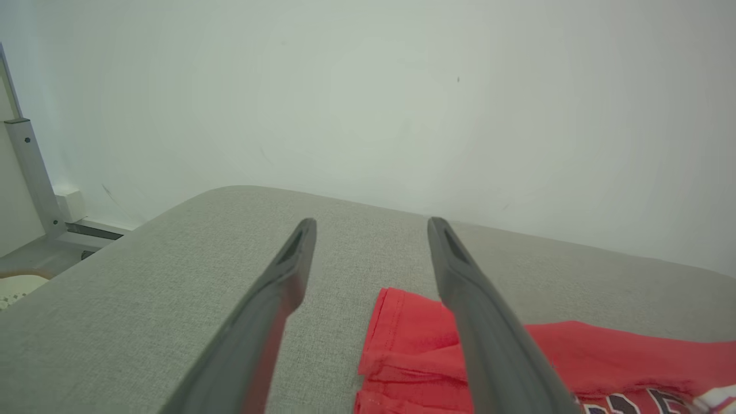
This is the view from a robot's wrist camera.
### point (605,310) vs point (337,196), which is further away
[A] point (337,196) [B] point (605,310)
A

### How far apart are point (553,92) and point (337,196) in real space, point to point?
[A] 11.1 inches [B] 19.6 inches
B

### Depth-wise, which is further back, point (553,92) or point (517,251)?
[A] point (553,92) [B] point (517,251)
A

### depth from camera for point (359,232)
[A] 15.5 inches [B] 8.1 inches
A

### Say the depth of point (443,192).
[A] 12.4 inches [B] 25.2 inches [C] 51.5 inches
B

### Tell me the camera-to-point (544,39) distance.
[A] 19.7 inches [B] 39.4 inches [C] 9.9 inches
A

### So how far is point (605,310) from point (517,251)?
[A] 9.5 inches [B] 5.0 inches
B

